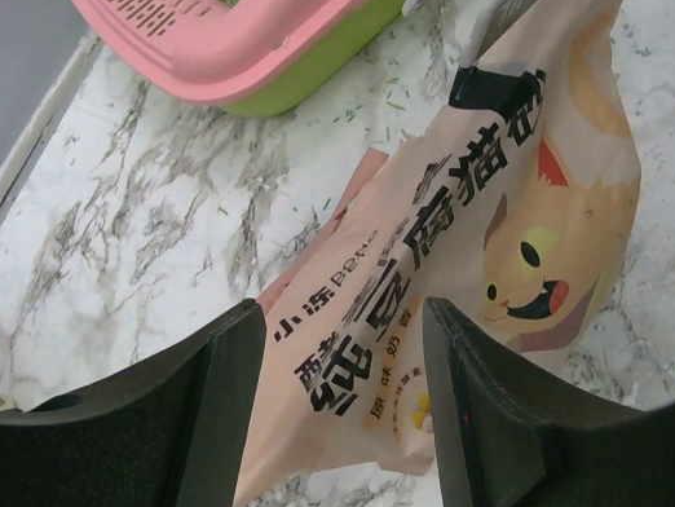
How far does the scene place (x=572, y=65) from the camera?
0.21m

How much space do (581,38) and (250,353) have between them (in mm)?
184

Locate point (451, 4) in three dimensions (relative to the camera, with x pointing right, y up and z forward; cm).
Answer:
(9.0, 19.5, 38.8)

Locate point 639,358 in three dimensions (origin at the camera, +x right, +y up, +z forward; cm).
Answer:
(18.2, -6.3, 29.4)

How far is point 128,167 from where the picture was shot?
0.45m

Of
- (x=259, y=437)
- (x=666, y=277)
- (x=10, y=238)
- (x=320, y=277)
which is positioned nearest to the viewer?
(x=259, y=437)

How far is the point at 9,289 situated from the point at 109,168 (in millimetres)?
138

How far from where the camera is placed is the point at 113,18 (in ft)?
1.21

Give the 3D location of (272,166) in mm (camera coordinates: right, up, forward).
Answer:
(-51, 69, 405)

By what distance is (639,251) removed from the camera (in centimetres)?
30.7

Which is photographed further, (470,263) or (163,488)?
(470,263)

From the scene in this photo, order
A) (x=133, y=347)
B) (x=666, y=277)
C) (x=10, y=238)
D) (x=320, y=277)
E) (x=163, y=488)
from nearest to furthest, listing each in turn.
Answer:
(x=163, y=488) → (x=320, y=277) → (x=666, y=277) → (x=133, y=347) → (x=10, y=238)

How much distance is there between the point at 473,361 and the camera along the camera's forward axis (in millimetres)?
93

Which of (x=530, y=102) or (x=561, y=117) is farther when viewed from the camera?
(x=561, y=117)

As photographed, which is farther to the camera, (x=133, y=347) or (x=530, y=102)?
(x=133, y=347)

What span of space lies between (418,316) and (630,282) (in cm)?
17.8

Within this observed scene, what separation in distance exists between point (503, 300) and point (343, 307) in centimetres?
7.3

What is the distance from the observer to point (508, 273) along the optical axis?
0.22 metres

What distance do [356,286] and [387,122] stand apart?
207 mm

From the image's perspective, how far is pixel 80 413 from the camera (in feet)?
0.23

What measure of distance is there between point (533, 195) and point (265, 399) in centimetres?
14.3

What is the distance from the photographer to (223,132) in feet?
1.41

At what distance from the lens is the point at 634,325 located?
0.30m
